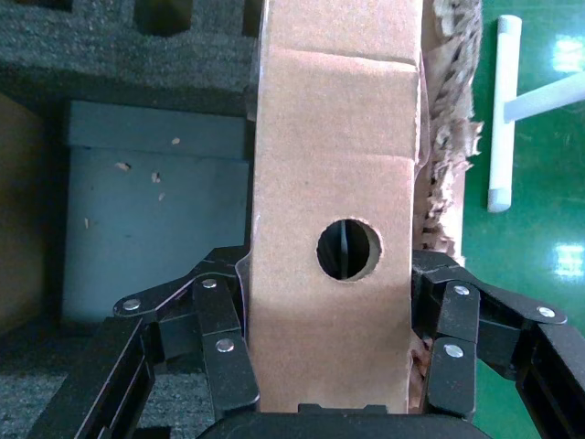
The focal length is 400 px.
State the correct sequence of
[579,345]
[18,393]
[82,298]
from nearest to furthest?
1. [579,345]
2. [18,393]
3. [82,298]

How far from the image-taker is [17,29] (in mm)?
280

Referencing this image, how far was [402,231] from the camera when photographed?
0.122 m

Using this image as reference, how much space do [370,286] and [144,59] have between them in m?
0.259

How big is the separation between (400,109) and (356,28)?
0.091 ft

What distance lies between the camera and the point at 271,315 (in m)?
0.119

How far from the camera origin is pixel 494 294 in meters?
0.111

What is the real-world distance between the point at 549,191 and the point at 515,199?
0.151 ft

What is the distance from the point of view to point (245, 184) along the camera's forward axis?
1.302ft

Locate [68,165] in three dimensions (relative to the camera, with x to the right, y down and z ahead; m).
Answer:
(-0.206, -0.050, 0.369)

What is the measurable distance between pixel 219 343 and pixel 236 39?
27.0 cm

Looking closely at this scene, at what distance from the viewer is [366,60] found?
0.396ft

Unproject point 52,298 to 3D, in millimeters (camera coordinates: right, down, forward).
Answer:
(-230, 76, 383)

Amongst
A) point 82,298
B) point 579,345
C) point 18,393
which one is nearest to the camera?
point 579,345

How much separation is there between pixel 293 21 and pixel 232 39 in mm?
204

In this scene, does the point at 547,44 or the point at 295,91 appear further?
the point at 547,44

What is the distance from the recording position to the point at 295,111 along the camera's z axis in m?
0.119

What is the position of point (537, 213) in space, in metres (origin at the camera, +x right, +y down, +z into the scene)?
(0.280, -0.007, 0.446)

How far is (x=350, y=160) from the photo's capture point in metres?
0.120

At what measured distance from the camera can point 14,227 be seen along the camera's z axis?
0.348 m

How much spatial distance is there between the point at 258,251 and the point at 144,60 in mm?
239

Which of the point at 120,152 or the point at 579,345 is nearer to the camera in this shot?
the point at 579,345

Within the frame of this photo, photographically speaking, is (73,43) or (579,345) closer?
(579,345)
